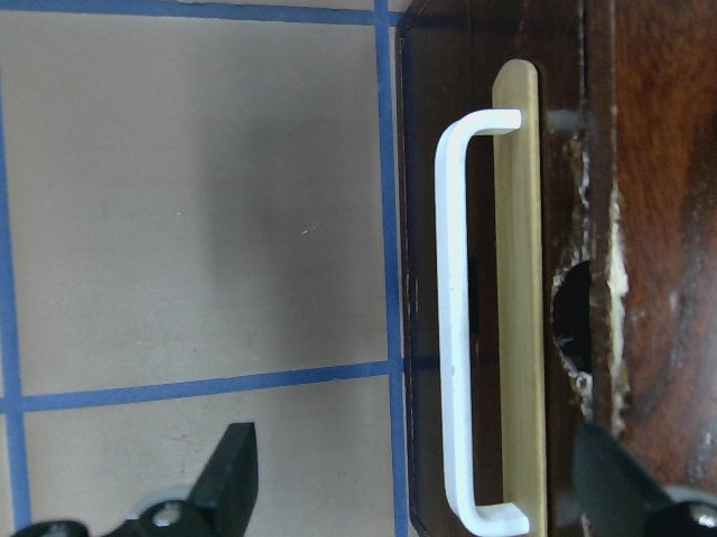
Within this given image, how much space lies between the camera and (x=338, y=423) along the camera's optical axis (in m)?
0.37

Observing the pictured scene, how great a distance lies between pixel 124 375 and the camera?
1.094 feet

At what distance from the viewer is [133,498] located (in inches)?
13.37

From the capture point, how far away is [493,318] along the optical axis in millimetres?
232

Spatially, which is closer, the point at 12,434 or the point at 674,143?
the point at 674,143

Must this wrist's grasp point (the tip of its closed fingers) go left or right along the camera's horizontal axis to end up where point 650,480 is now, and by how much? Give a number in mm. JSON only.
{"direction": "right", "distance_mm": 49}

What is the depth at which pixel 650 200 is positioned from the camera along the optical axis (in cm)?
16.3

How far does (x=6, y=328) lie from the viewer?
31.6cm

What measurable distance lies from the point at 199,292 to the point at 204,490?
0.814ft

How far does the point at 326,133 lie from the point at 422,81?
0.246 ft

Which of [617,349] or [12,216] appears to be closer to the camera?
[617,349]

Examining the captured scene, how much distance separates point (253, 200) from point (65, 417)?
180 millimetres

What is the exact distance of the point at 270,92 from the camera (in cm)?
34.2

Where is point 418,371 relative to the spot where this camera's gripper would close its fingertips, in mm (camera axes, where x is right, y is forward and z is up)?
(22, 190, -31)

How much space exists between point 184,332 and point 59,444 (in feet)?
0.33

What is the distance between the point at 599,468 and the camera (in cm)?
12.6

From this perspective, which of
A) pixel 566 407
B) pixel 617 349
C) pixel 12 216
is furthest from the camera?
pixel 12 216

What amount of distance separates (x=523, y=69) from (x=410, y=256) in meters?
0.17

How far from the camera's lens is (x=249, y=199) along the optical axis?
0.34m

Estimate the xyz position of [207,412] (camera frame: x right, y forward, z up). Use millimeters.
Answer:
(-106, 347, -96)

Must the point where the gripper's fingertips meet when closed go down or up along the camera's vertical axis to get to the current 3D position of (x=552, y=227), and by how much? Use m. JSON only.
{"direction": "up", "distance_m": 0.053}

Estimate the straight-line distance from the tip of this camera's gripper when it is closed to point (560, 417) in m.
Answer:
0.07

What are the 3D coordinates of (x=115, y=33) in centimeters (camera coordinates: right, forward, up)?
(-15.4, 31.9, 14.4)

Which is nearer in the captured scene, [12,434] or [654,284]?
[654,284]

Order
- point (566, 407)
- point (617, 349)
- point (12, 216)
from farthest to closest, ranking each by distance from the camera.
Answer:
point (12, 216) > point (566, 407) > point (617, 349)

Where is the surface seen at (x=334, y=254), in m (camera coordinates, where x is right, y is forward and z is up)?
(-0.023, 0.359, 0.009)

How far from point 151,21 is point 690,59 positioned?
11.70 inches
